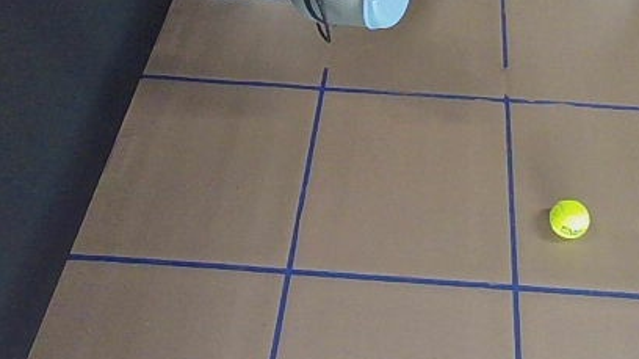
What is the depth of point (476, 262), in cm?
103.0
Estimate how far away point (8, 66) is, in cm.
95.8
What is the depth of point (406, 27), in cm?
135.8
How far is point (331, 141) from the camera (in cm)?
117.8
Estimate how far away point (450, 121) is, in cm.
120.5
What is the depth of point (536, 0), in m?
1.406
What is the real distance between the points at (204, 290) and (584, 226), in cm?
67.8
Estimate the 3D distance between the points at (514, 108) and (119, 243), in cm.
81.0
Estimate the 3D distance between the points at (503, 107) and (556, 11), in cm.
32.4
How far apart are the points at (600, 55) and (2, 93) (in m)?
1.167
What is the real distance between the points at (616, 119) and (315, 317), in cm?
71.8
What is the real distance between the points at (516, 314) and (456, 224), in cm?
18.5
